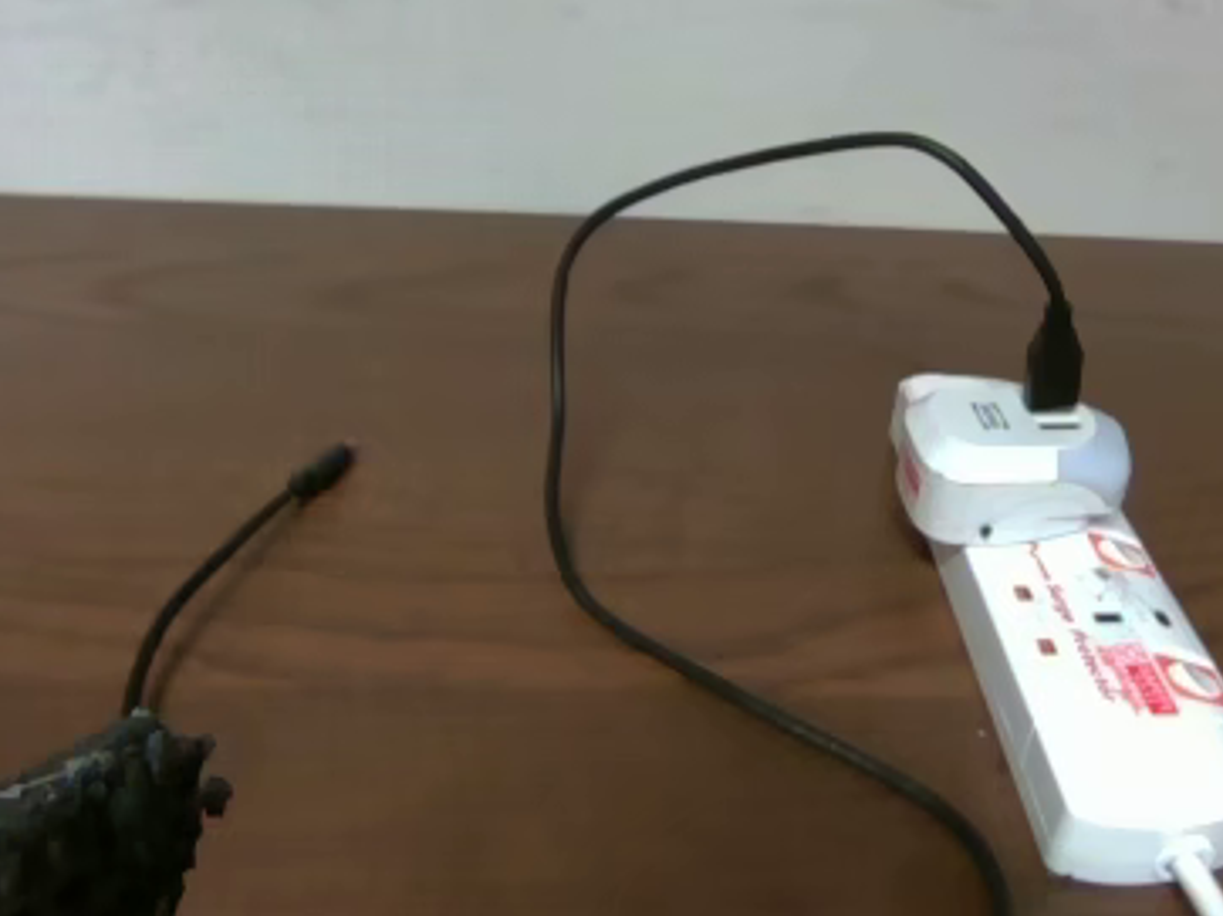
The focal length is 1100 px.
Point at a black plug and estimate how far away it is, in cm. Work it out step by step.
Pixel: (1055, 353)
Endpoints: (1050, 409), (1061, 301)
Size in the image = √((1061 - 1050)² + (409 - 301)²) = 109 px
True size ≈ 3.5 cm
Distance from the camera = focal length · true size / size in the image = 1100 · 3.5 / 109 = 35.3 cm
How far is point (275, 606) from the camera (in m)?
0.338
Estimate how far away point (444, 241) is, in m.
0.565
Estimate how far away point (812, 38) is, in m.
0.560
